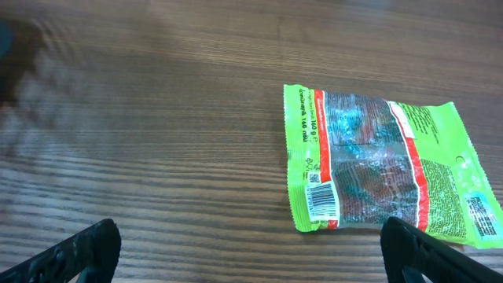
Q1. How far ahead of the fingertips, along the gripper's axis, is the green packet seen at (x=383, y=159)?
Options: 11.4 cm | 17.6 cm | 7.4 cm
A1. 11.4 cm

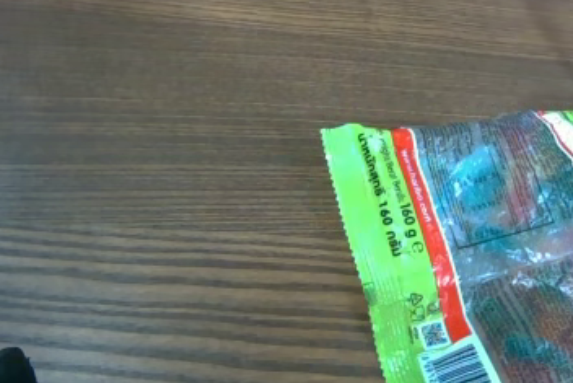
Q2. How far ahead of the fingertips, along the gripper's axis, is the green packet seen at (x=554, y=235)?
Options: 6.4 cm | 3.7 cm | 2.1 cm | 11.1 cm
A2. 11.1 cm

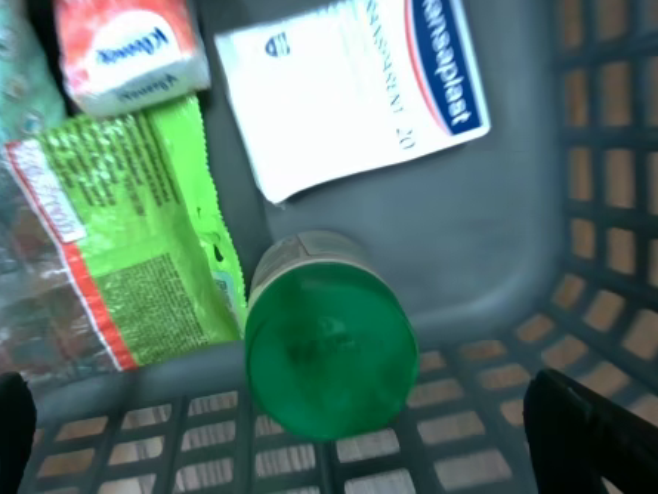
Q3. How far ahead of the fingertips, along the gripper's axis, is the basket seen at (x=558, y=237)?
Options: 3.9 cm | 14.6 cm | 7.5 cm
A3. 14.6 cm

